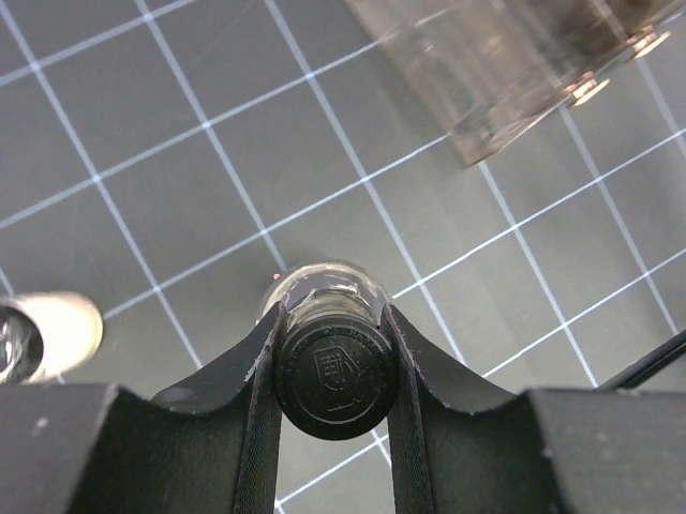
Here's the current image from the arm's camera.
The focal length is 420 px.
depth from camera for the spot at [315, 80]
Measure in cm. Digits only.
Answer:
38.6
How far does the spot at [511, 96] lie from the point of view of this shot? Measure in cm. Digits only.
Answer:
40.9
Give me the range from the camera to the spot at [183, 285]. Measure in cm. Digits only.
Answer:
36.4
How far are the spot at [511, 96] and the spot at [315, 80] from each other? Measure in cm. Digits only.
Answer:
19.2
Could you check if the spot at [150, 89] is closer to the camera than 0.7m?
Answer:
yep
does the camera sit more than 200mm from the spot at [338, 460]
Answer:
yep
